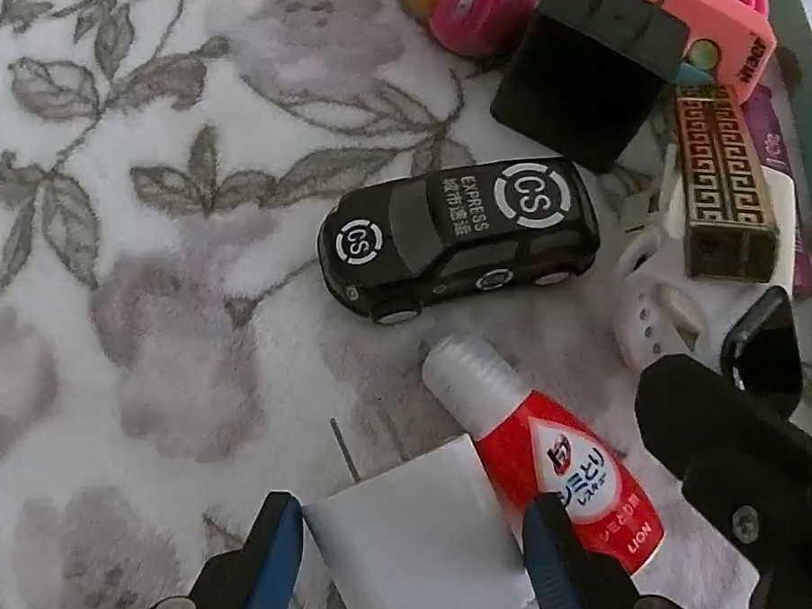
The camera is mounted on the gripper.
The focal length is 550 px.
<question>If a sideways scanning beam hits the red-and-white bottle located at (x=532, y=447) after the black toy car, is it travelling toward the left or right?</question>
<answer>right</answer>
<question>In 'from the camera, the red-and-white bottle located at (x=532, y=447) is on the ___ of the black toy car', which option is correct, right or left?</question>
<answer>right</answer>
